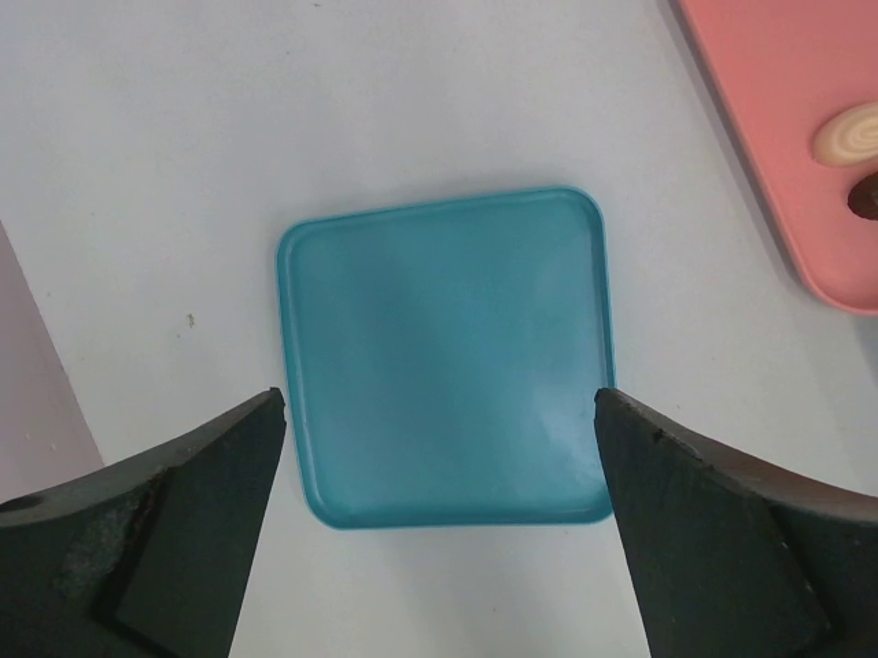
Sideways adjustment for the pink tray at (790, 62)? Use cm.
Answer:
17.3 centimeters to the right.
Forward gap along the approach axis between gripper tips and the pink tray? Use cm.
Answer:
18.6 centimeters.
